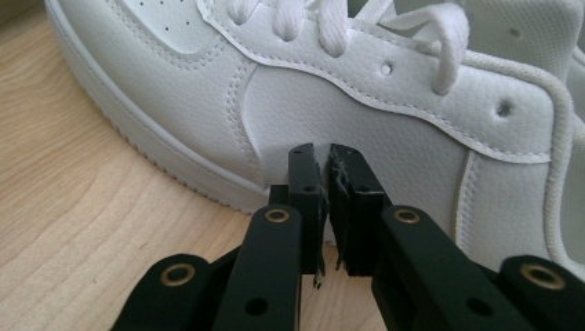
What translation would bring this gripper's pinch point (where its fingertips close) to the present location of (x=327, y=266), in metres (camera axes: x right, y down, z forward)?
(0.007, 0.047, 0.034)

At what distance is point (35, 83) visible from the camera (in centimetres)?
13.2

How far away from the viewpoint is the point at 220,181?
0.130m

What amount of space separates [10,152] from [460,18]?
6.71 inches

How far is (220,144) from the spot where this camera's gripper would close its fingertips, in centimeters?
4.1

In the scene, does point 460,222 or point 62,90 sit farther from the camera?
point 62,90

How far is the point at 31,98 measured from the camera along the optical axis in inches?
5.08

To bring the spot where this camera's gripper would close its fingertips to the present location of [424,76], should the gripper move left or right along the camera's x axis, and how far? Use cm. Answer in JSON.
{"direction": "right", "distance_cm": 3.1}

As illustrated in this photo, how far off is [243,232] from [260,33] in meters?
0.085

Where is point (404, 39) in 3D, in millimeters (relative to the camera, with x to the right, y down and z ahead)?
(35, -40, 94)

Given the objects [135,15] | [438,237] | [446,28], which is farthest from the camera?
[135,15]

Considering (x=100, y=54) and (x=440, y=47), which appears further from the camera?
(x=100, y=54)

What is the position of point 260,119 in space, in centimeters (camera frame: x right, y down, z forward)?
(-1.2, -1.6, 10.6)

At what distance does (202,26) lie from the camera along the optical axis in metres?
0.100

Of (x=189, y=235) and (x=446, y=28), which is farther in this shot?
(x=189, y=235)

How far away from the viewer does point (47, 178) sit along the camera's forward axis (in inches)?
4.74

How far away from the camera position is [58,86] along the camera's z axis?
13.5 centimetres

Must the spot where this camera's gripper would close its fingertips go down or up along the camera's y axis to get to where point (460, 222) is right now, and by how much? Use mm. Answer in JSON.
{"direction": "down", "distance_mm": 18}

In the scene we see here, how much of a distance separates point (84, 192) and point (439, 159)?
0.137m

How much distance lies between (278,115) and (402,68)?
1.71 inches

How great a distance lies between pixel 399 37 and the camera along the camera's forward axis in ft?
0.309

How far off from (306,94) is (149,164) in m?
0.081

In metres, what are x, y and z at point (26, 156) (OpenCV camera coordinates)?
(-0.108, -0.004, 0.121)

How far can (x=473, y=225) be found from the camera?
0.101 m

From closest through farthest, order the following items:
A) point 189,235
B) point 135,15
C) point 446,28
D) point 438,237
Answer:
point 438,237 < point 446,28 < point 135,15 < point 189,235

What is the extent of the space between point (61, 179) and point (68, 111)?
0.032 metres

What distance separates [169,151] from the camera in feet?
0.418
